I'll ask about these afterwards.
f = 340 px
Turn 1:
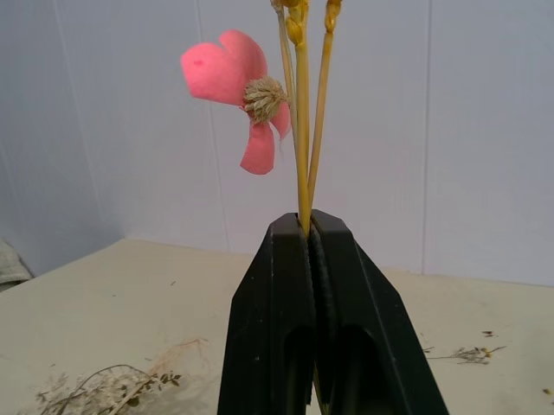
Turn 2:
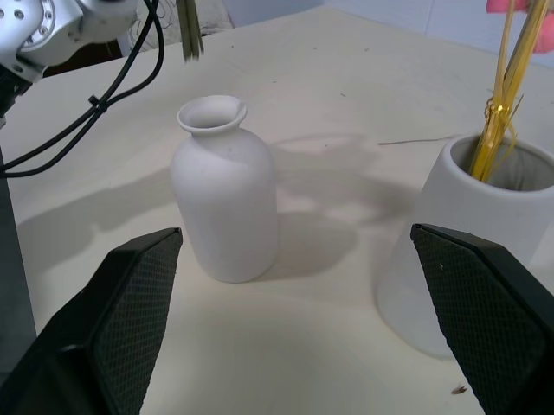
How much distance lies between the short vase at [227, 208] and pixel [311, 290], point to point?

4.2 inches

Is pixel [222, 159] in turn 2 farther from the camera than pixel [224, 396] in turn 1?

yes

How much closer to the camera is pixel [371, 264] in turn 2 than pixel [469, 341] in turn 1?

3.7 inches

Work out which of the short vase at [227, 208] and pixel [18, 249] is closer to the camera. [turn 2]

the short vase at [227, 208]

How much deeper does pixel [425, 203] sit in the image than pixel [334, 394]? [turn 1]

18.3 inches

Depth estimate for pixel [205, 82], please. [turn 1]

4.0 inches

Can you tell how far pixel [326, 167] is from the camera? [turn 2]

15.8 inches

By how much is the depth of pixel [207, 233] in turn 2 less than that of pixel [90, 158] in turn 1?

22.8 inches

